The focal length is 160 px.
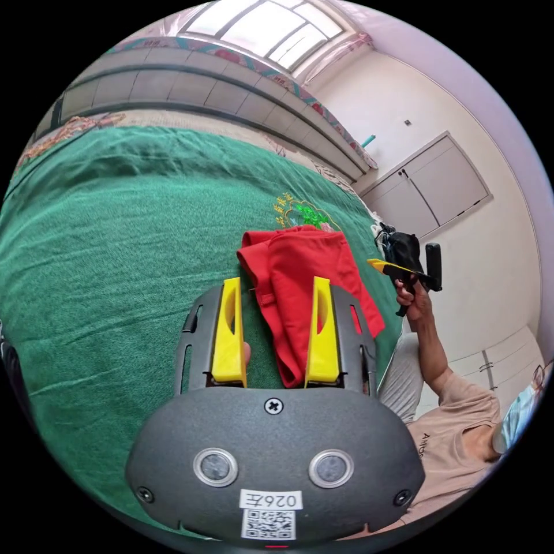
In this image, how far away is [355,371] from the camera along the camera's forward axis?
6.3cm

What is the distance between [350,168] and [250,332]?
3.087 metres

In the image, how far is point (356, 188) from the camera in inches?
107.30

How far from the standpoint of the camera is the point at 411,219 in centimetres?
223.8

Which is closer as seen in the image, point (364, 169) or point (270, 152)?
point (270, 152)

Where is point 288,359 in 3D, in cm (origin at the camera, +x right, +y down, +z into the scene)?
(1.5, 11.4, 22.6)

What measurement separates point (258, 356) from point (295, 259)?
0.170 m

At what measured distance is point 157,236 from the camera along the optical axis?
0.210 metres

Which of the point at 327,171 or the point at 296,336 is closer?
the point at 296,336

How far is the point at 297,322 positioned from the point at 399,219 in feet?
10.984

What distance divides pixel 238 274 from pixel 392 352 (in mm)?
669

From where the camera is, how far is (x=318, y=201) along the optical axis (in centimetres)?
63.9

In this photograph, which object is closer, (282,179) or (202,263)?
(202,263)

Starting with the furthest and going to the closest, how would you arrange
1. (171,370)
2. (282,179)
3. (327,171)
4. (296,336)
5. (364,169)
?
(364,169), (327,171), (282,179), (296,336), (171,370)

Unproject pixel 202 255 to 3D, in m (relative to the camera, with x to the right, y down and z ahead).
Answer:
(-0.124, -0.044, 0.245)

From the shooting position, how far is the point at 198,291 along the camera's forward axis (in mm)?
222

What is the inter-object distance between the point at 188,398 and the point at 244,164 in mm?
546

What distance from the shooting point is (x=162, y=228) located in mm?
218

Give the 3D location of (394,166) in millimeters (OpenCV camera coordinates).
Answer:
(2166, -2165, 2091)

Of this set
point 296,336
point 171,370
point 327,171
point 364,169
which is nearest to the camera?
point 171,370

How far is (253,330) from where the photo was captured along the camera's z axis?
0.814ft

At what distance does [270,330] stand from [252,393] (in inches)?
8.56

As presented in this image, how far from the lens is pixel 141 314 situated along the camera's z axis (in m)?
0.162
